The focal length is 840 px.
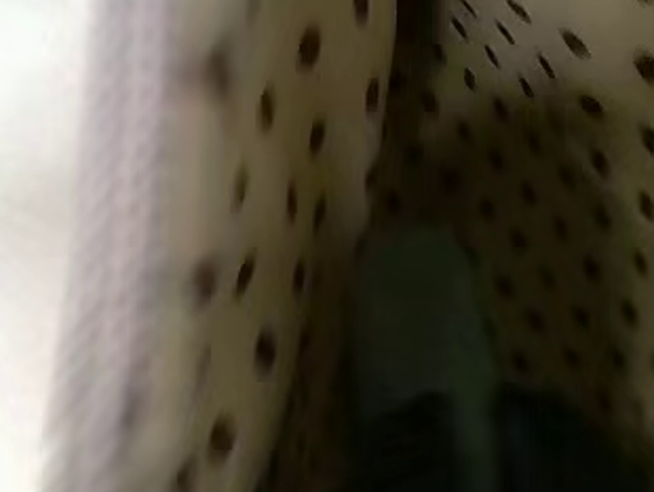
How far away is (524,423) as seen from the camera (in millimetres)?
74

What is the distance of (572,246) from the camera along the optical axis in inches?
4.12

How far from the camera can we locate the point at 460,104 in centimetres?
11.5

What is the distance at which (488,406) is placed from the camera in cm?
7.6

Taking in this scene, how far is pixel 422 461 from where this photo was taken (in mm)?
69

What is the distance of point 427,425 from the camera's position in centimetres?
7.3

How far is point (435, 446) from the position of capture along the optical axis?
71 mm

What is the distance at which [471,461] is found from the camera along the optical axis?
2.70 inches

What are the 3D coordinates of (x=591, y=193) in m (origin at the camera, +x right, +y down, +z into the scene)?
(0.032, -0.006, 0.100)

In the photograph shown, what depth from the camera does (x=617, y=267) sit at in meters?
0.10
